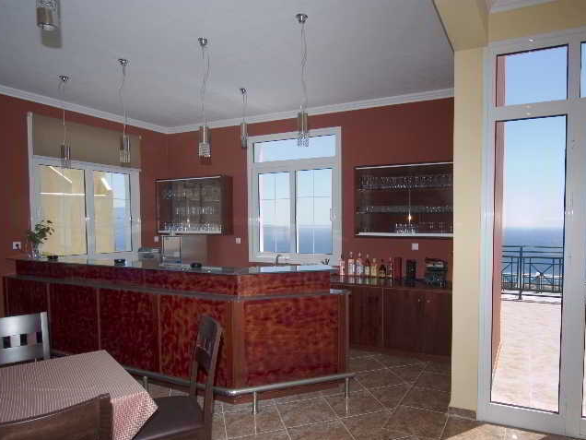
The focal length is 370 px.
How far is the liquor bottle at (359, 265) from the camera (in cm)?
487.7
